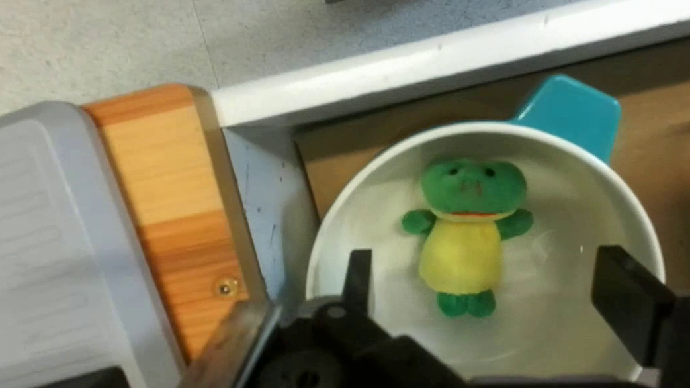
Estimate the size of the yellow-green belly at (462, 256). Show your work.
True size ≈ 3.3 cm
Endpoints: (420, 255), (502, 258)
Apparent size = √((502 - 420)² + (258 - 255)²) = 82 px
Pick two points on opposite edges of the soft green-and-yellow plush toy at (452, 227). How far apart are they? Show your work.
True size ≈ 4.0 cm
Endpoints: (413, 210), (501, 249)
Apparent size = √((501 - 413)² + (249 - 210)²) = 96 px
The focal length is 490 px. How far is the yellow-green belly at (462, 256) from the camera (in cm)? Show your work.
Distance from the camera = focal length × true size / apparent size = 490 × 3.3 / 82 = 19.7 cm
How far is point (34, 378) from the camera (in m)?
0.140
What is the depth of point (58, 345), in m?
0.138
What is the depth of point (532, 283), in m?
0.208
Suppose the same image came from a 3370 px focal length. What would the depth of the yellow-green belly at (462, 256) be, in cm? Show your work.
Distance from the camera = focal length × true size / apparent size = 3370 × 3.3 / 82 = 135.6 cm
